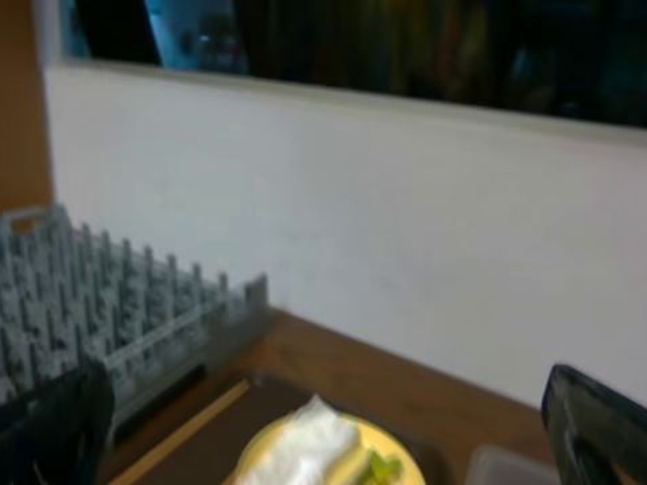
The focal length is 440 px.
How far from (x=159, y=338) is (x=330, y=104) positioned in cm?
40.0

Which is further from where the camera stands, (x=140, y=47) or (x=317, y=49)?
(x=140, y=47)

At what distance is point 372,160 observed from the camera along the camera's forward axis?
63.3 centimetres

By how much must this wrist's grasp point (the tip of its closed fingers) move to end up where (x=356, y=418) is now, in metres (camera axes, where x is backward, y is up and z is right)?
(-0.441, -0.181, 0.041)

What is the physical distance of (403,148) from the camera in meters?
0.609

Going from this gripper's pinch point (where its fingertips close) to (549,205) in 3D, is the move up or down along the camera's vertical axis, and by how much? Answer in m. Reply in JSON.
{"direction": "up", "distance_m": 0.080}

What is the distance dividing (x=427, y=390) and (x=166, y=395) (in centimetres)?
34.5

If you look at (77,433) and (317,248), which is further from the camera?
(317,248)

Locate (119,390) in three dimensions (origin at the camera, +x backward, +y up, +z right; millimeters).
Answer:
(-447, -152, -210)

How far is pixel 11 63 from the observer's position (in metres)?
0.873

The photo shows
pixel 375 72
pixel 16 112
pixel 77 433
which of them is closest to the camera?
pixel 77 433

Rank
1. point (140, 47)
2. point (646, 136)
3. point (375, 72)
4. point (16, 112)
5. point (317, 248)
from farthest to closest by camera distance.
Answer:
point (16, 112) > point (140, 47) > point (317, 248) > point (375, 72) > point (646, 136)

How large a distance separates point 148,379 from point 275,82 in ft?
1.551

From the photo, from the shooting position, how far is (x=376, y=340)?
2.282ft

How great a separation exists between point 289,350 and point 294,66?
1.425 ft

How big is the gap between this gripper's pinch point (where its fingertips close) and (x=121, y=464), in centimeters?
43.4

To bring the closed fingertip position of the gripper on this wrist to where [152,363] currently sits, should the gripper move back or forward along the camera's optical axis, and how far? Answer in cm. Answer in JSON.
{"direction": "forward", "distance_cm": 39.2}

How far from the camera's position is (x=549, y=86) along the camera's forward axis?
1.684ft

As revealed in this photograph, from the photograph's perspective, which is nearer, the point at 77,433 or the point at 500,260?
the point at 77,433

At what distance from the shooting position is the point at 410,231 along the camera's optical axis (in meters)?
0.629

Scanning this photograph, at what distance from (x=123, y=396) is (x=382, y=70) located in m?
0.516

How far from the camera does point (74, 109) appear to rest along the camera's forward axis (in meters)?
0.918

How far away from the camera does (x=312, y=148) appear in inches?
26.61

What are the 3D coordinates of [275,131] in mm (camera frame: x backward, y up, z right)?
(-700, 178, -76)

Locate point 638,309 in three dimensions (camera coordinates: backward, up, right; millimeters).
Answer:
(-517, -79, 375)

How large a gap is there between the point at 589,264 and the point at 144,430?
21.74 inches

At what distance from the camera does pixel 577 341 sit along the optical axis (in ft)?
1.825
